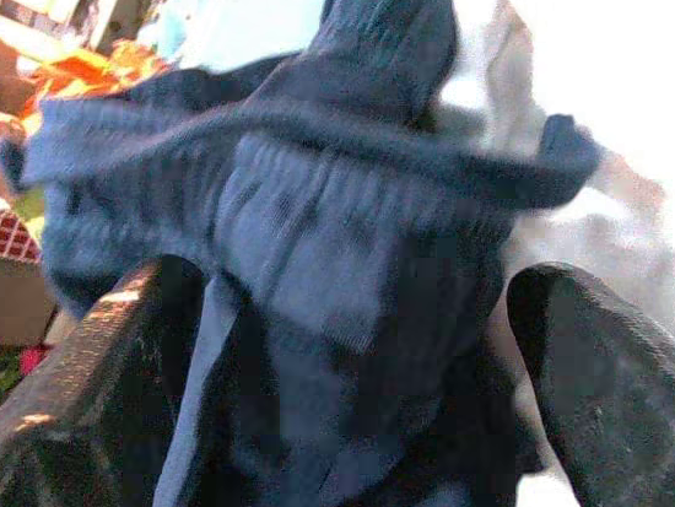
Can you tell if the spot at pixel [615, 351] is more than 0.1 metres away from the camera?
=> no
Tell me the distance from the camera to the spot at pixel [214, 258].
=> The depth is 0.097 metres.
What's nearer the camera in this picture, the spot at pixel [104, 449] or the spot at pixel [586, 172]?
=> That's the spot at pixel [104, 449].
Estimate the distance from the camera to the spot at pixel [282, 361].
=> Estimated at 0.095 metres.
